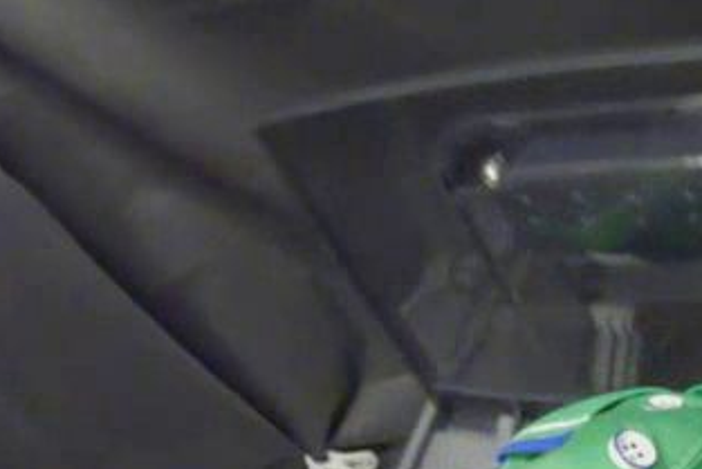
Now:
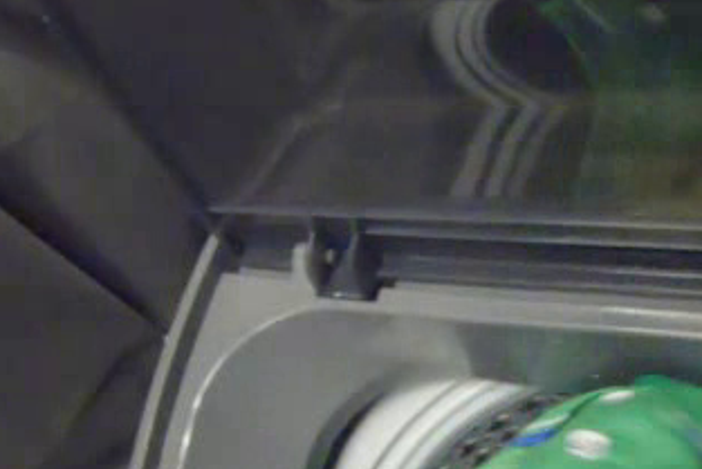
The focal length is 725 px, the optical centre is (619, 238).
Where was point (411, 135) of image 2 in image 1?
[599, 339]
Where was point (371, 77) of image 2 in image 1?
[572, 301]
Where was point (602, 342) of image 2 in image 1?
out of view
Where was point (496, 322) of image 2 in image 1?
hidden
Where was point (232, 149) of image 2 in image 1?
[451, 338]
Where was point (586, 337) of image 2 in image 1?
out of view
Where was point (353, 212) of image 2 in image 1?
[547, 388]
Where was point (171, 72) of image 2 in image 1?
[406, 282]
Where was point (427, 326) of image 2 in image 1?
out of view
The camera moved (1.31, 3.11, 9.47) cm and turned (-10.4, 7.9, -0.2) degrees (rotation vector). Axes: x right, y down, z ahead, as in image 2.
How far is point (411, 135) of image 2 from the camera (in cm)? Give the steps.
Match in image 1: (599, 339)
Lens distortion: too large to triangulate
Depth by eye ≈ 22.1 cm
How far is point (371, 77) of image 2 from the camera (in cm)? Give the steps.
Match in image 1: (572, 301)
Lens distortion: too large to triangulate
Depth by eye ≈ 20.4 cm
